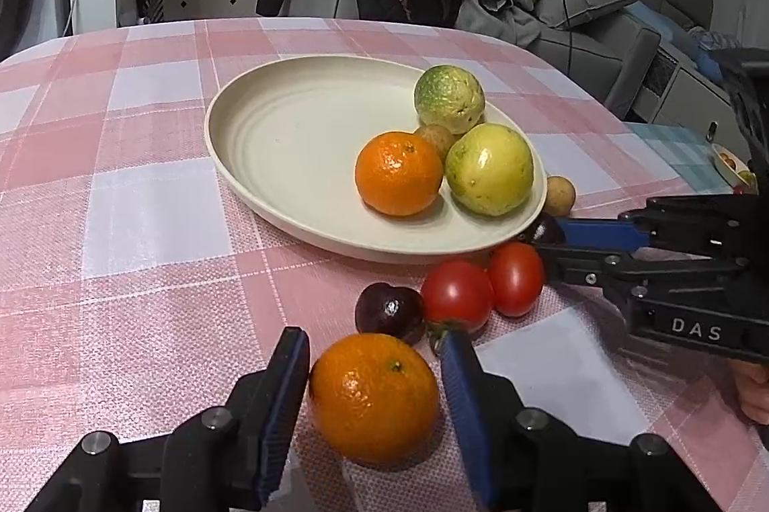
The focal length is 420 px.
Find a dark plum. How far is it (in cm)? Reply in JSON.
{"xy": [389, 308], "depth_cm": 14.9}
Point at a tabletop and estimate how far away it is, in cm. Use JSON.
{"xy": [50, 228], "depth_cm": 16.1}
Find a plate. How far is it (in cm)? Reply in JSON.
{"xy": [278, 134], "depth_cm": 24.2}
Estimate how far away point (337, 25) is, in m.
0.43
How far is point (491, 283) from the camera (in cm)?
17.4
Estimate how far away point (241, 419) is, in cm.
7.9
